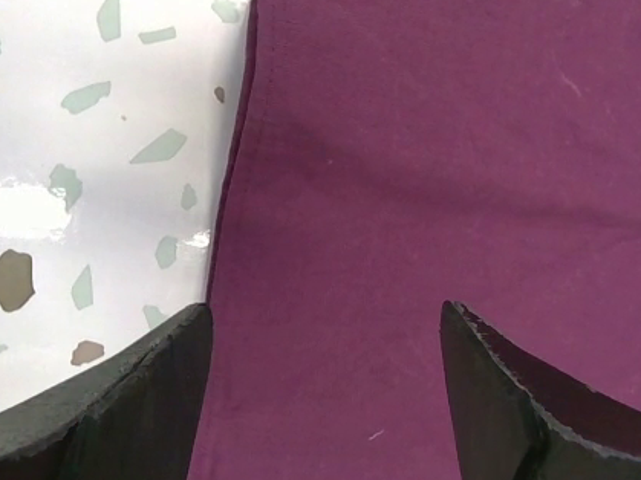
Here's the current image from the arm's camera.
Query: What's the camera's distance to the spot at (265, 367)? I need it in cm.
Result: about 22.7 cm
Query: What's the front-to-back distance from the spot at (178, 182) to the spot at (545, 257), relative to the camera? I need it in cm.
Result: about 4.9 cm
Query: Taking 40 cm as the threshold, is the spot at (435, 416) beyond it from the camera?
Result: nope
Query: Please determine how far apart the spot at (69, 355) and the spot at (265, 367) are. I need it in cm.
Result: about 6.7 cm
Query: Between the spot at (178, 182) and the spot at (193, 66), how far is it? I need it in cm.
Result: about 3.7 cm
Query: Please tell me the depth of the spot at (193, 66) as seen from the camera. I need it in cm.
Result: about 18.5 cm
